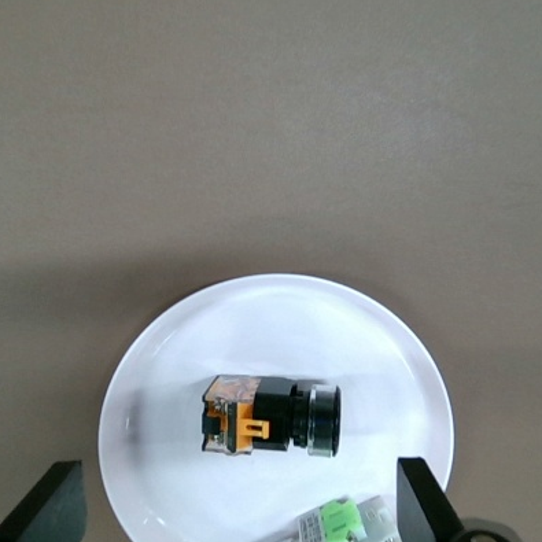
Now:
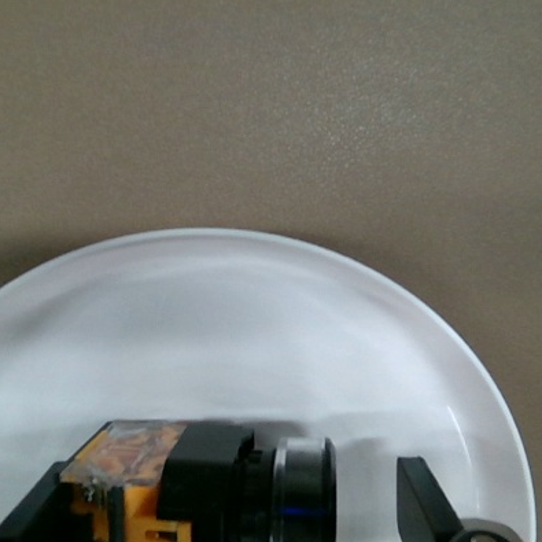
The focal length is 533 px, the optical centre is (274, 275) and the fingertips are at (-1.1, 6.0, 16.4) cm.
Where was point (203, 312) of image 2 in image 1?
[270, 316]
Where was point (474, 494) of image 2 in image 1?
[418, 411]
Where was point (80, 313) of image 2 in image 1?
[203, 318]
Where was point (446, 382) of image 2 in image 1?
[403, 350]
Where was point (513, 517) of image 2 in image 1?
[440, 426]
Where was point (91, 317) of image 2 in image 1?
[209, 320]
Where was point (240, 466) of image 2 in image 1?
[292, 397]
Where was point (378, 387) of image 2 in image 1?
[365, 355]
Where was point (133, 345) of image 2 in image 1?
[232, 334]
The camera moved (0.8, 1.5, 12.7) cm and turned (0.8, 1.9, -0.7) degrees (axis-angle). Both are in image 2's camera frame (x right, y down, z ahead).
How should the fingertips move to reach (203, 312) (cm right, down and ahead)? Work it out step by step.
Same point in image 1: (270, 316)
Lens distortion: small
Without the rotation = (270, 316) rotated by (-0.8, -1.9, 0.7) degrees = (252, 323)
Parallax in x = 252 - 203 = 49 px
Pixels from centre = 252 - 274 = -22 px
Depth = (focal length × move right - pixels from centre × move ahead) / parallax = (533 × 0.8 - (-22) × 12.7) / 49 = (426.4 - (-279.4)) / 49 = 705.8 / 49 = 14.4 cm
Right of the camera = (x - centre x) × depth / focal length = (203 - 274) × 14.4 / 533 = -1.9 cm
Down from the camera = (y - centre y) × depth / focal length = (312 - 275) × 14.4 / 533 = 1.0 cm
Offset = (right, down, depth) - fingertips = (-1.9, 1.0, 14.4) - (-1.1, 6.0, 16.4) = (-0.8, -5.0, -2.0) cm
Between the fingers? no
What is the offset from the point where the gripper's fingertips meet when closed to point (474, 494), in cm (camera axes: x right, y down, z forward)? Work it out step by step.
Same point in image 1: (418, 411)
Lens distortion: small
Without the rotation = (418, 411) rotated by (-0.8, -1.9, 0.7) degrees = (398, 419)
Parallax in x = 398 - 474 = -76 px
Pixels from centre = 398 - 274 = 124 px
Depth = (focal length × move right - pixels from centre × move ahead) / parallax = (533 × 0.8 - 124 × 12.7) / (-76) = (426.4 - 1574.8) / (-76) = -1148.4 / (-76) = 15.1 cm
Right of the camera = (x - centre x) × depth / focal length = (474 - 274) × 15.1 / 533 = 5.7 cm
Down from the camera = (y - centre y) × depth / focal length = (494 - 275) × 15.1 / 533 = 6.2 cm
Offset = (right, down, depth) - fingertips = (5.7, 6.2, 15.1) - (-1.1, 6.0, 16.4) = (6.8, 0.2, -1.3) cm
Between the fingers? no
